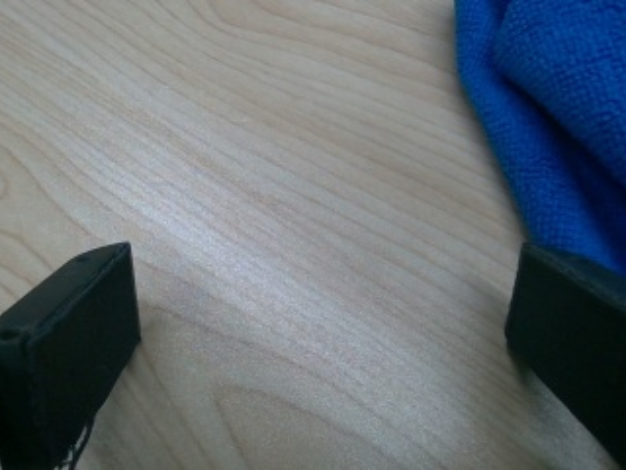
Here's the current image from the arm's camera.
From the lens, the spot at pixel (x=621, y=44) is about 0.100 m away.
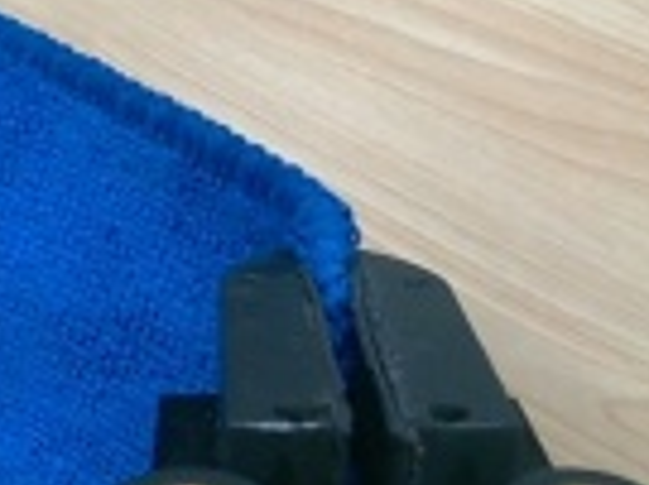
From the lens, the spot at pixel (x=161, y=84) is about 0.258 m away.
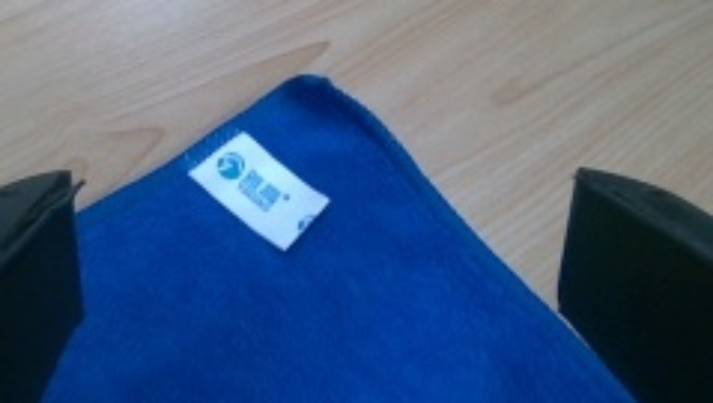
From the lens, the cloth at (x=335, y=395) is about 0.164 m away.
